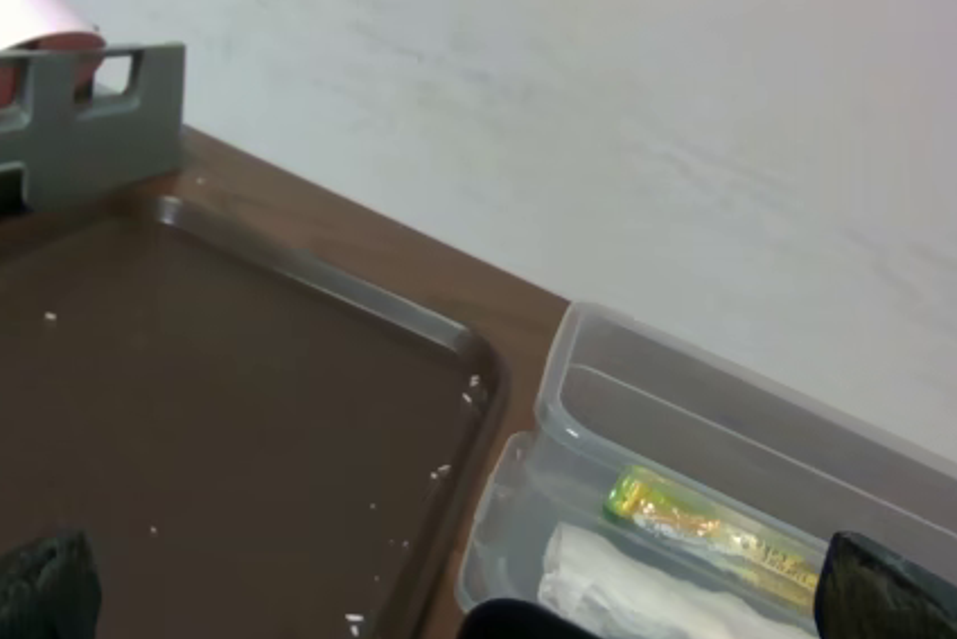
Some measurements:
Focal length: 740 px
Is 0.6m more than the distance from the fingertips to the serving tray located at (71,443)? Yes
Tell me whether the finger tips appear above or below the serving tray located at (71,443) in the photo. Below
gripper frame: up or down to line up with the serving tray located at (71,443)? Down
